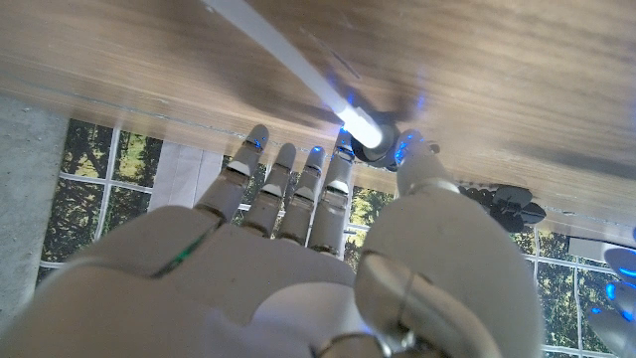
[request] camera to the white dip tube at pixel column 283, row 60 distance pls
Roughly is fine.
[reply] 11 centimetres, roughly.
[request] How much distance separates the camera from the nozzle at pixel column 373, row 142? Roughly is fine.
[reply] 13 centimetres from the camera.
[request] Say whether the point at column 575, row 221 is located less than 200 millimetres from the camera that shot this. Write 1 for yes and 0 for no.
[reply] 0
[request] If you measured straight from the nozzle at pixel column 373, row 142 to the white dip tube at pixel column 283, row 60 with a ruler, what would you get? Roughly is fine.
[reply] Around 6 centimetres, point to point.
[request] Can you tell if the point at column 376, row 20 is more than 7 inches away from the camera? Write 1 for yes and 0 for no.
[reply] 0
